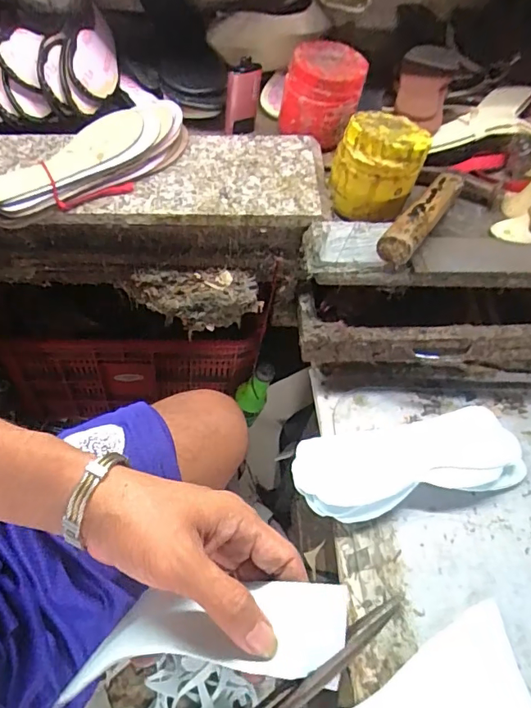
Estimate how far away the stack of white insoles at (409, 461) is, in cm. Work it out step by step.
Edge pixels: (294, 488), (520, 443)
Actual span ≈ 26.2 cm
Span in the image = √((520 - 294)² + (488 - 443)²) = 230 px
Focal length ≈ 490 px
Depth = focal length · actual span / span in the image = 490 · 26.2 / 230 = 55.8 cm
